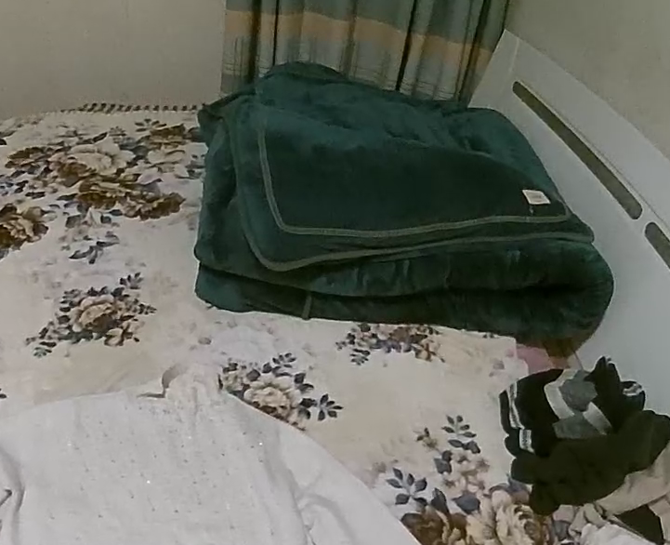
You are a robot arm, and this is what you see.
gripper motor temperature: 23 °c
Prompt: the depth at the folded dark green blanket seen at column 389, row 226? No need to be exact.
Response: 102 cm, roughly.

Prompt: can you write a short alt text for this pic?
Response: a bed with floral bedding, a thick green blanket and some clothes lying on top.

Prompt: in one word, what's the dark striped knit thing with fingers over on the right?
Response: glove

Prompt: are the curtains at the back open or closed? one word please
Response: closed

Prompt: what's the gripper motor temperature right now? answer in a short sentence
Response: the gripper motor is at 23 °c.

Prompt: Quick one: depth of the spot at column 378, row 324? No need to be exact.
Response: About 114 cm from the camera.

